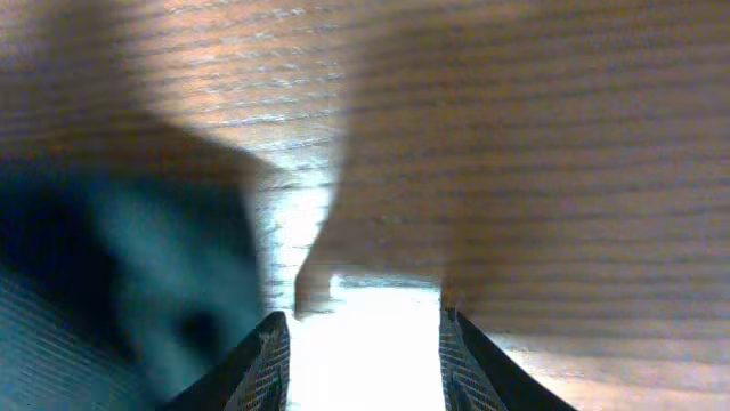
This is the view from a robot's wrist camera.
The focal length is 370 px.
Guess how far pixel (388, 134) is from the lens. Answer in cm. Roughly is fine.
About 9 cm

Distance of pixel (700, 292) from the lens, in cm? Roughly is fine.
About 8 cm

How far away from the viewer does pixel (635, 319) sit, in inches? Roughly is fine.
About 3 in

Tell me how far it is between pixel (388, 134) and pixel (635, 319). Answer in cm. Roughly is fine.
About 7 cm

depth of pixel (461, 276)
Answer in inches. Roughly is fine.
About 4 in

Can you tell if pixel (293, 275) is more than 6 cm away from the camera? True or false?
True

